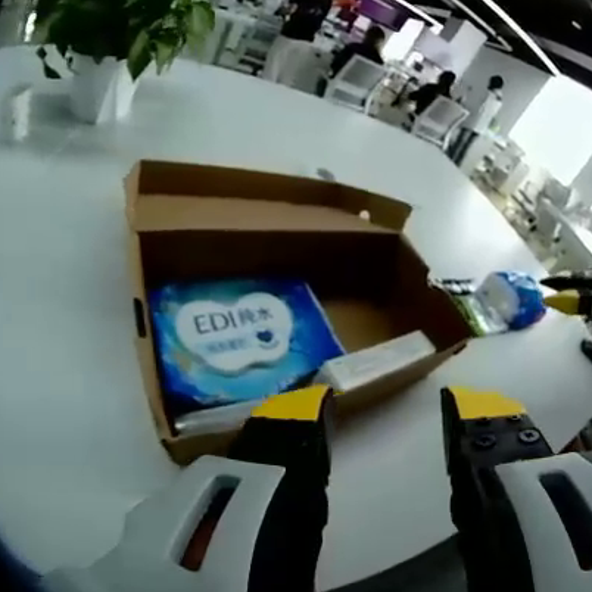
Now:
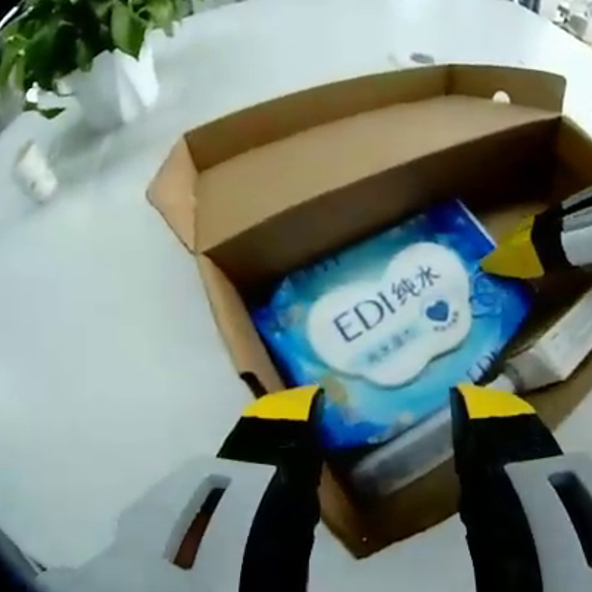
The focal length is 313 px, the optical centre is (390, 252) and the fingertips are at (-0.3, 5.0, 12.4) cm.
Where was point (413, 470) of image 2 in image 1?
[212, 428]
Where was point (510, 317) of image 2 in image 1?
[316, 358]
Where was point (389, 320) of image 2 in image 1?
[230, 330]
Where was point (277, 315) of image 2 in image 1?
[160, 301]
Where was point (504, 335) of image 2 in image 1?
[309, 367]
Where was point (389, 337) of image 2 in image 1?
[227, 340]
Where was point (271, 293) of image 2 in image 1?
[160, 287]
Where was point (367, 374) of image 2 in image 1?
[205, 357]
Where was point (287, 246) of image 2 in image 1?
[182, 258]
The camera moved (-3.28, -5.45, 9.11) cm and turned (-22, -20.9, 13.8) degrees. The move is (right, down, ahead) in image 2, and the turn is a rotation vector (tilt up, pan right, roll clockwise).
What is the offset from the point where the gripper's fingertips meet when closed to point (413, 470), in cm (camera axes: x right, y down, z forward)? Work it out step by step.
Match in image 1: (212, 428)
Lens distortion: too large to triangulate
Depth by eye ≈ 14.3 cm
Right of the camera ≈ 1.2 cm
Down from the camera ≈ 12.2 cm
From the fingertips = (right, down, depth) - fingertips = (1.2, 12.2, 14.3) - (-0.3, 5.0, 12.4) = (1.5, 7.2, 1.9) cm
Is that point where the fingertips would close? no
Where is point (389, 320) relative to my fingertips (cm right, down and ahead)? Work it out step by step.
Match in image 1: (230, 330)
Lens distortion: too large to triangulate
Depth by eye ≈ 18.6 cm
Right of the camera = (x - centre x) · depth / focal length = (389 - 390) · 18.6 / 313 = -0.1 cm
Down from the camera = (y - centre y) · depth / focal length = (320 - 252) · 18.6 / 313 = 4.0 cm
From the fingertips = (right, down, depth) - fingertips = (-0.1, 4.0, 18.6) - (-0.3, 5.0, 12.4) = (0.2, -1.0, 6.2) cm
Is that point where the fingertips would close? no
